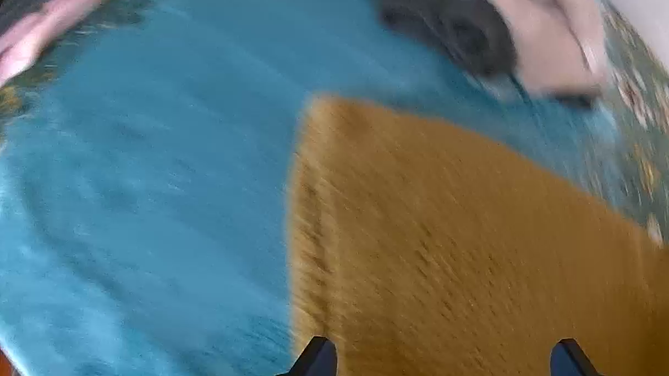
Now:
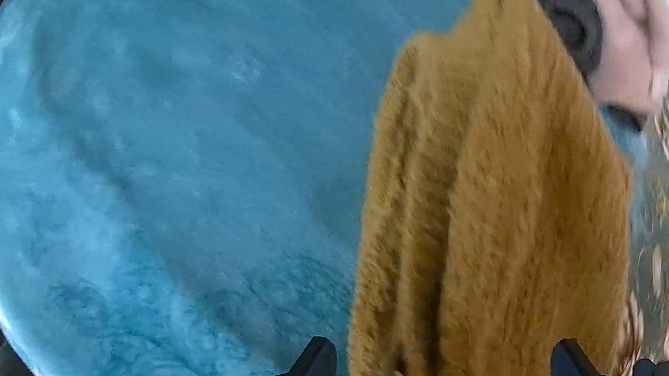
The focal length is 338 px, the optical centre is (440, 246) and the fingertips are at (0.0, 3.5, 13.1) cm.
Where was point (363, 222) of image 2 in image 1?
[289, 279]
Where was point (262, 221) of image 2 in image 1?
[212, 294]
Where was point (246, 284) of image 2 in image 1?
[209, 344]
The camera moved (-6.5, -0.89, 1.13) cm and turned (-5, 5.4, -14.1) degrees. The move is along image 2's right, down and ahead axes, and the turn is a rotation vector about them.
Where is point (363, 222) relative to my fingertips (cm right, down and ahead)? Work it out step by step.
In image 1: (289, 279)
Lens distortion: too large to triangulate
Depth by eye ≈ 15.7 cm
Right of the camera = (x − centre x) × depth ÷ focal length = (363 − 440) × 15.7 ÷ 338 = -3.6 cm
Down from the camera = (y − centre y) × depth ÷ focal length = (222 − 246) × 15.7 ÷ 338 = -1.1 cm
From the fingertips = (right, down, depth) − fingertips = (-3.6, -1.1, 15.7) − (0.0, 3.5, 13.1) = (-3.6, -4.6, 2.6) cm
Between the fingers? no
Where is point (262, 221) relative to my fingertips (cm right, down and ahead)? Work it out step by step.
In image 1: (212, 294)
Lens distortion: too large to triangulate
Depth by eye ≈ 13.3 cm
Right of the camera ≈ -7.8 cm
Down from the camera ≈ -1.1 cm
From the fingertips = (right, down, depth) − fingertips = (-7.8, -1.1, 13.3) − (0.0, 3.5, 13.1) = (-7.8, -4.6, 0.2) cm
Between the fingers? no
